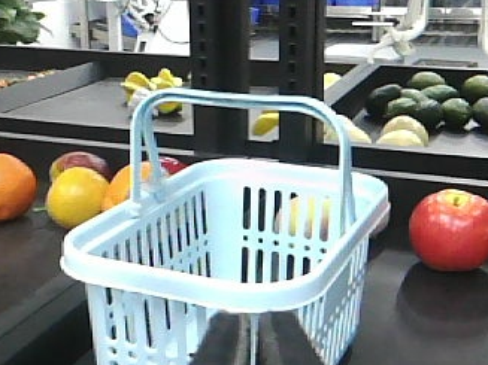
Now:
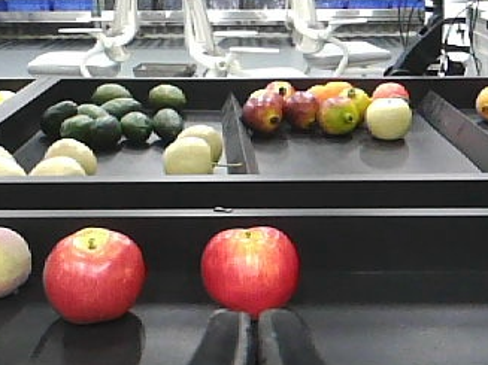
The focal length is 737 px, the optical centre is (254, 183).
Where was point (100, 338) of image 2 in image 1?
[457, 284]
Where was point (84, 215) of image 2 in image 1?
[434, 179]
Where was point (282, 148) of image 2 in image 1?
out of view
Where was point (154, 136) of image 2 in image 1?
[472, 123]
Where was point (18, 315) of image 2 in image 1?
[382, 255]
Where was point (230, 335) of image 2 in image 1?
on the gripper
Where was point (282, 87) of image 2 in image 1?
out of view
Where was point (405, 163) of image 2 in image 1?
out of view
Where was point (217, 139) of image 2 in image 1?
out of view
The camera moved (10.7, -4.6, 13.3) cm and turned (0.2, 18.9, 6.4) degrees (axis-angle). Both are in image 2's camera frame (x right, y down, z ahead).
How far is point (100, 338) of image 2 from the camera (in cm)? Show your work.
Same point in image 1: (457, 284)
Lens distortion: small
With the camera's turn undone = (457, 284) rotated by (-0.2, -18.9, -6.4) degrees = (219, 274)
Shift in x = 219 - 100 = 119 px
Pixels from centre = 219 - 254 = -35 px
Depth = (focal length * move right - pixels from centre * move ahead) / shift = (737 * 10.7 - (-35) * 13.3) / 119 = (7885.9 - (-465.5)) / 119 = 8351.4 / 119 = 70.2 cm
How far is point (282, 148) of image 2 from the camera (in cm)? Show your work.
Same point in image 1: out of view, so can't triangulate
Depth by eye ~ 133.2 cm
